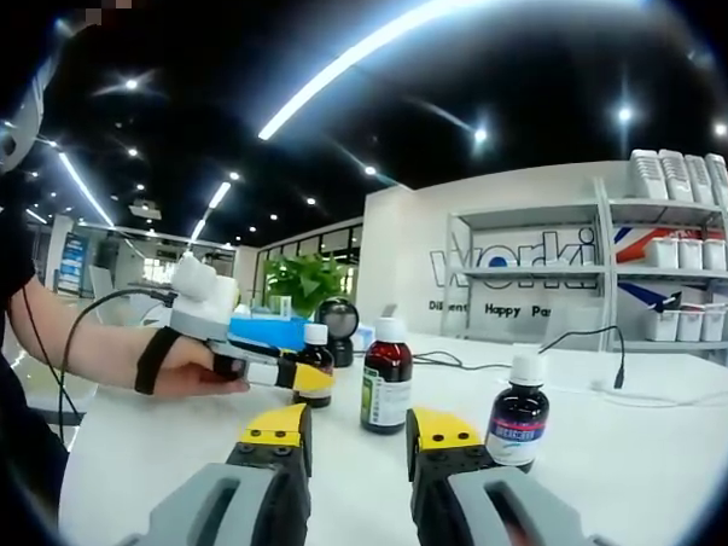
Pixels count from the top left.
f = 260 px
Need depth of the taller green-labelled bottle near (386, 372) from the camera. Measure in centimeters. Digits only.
21.9
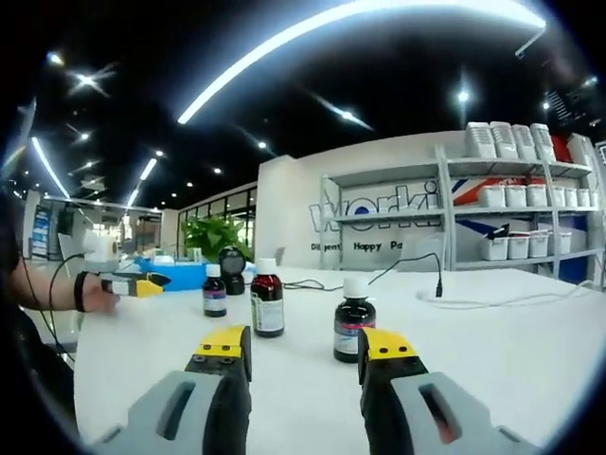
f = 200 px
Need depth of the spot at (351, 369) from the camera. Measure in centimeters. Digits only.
17.7
